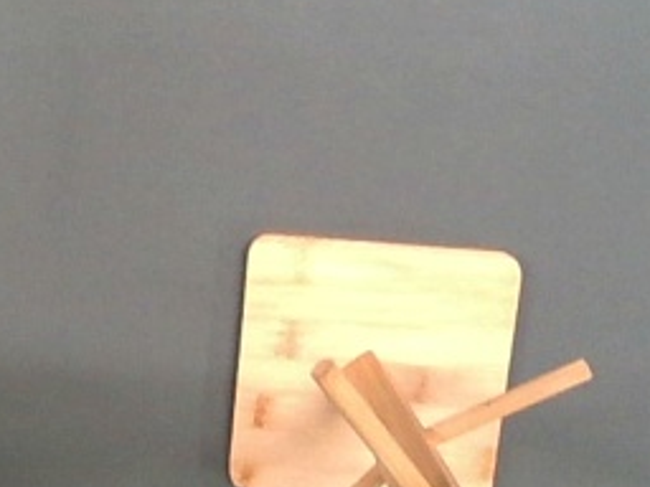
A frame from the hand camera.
Where along the depth axis is point (524,1), counting from the camera? No need to be exact. Reply in plain English.
Answer:
Around 59 centimeters.
What depth does the camera see point (173,6) at? No need to be exact. Reply in plain English.
Answer:
56 centimeters, roughly.
What's the distance to point (643,82) from the camera position? No need to be exact. Reply in plain English.
Answer:
Roughly 60 centimeters from the viewpoint.
What depth would a depth sensor at the camera report for point (354,298)? No need to be exact. Reply in plain English.
Answer:
The camera is 59 centimeters from point (354,298).
I'd like to know the distance between point (643,82) and point (224,150). No need to be exact. Reply in plain English.
Answer:
That's roughly 24 centimeters.
